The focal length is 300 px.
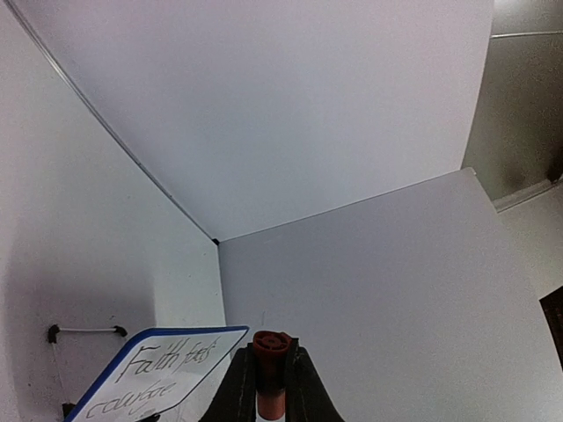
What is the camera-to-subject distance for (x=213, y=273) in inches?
35.13

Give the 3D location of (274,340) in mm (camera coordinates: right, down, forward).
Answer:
(0, 43, 88)

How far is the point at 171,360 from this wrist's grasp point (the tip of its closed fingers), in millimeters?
247

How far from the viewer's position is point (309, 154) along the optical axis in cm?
78.1

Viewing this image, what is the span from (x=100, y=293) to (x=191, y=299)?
12.65 inches

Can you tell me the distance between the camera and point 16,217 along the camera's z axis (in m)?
0.282

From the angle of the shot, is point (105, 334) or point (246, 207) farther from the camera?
point (246, 207)

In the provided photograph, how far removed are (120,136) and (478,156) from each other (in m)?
1.245

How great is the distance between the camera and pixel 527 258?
3.776 feet

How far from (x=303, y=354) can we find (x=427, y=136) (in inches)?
34.29

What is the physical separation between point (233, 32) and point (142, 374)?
0.535m

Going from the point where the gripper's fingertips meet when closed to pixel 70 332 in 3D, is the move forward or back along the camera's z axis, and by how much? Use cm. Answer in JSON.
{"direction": "forward", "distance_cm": 22.1}

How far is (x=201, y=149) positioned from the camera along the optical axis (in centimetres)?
69.7

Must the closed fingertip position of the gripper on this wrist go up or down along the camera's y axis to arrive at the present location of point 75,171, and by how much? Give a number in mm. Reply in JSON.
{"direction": "up", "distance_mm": 108}

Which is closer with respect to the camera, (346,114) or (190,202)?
(346,114)

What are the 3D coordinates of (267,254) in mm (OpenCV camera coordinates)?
(-21, 166, 1003)

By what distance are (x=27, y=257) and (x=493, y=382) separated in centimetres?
106.2

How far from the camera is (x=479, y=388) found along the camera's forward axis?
23.04 inches

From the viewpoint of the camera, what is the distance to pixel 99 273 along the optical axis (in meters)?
0.418

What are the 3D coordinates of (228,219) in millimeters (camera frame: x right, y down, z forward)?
(-146, 44, 953)

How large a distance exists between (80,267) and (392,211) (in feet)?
2.960

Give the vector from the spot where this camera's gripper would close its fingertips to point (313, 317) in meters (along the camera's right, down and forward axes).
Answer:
(0.118, 0.284, 0.755)

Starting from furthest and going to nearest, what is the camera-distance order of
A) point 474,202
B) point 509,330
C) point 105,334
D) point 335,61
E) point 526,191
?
point 526,191 > point 474,202 > point 509,330 > point 335,61 > point 105,334

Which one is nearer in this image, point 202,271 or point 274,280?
point 202,271

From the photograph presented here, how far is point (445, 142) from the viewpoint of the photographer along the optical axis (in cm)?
82.0

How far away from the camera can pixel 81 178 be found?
1.428 feet

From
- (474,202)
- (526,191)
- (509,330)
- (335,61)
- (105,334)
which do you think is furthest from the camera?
(526,191)
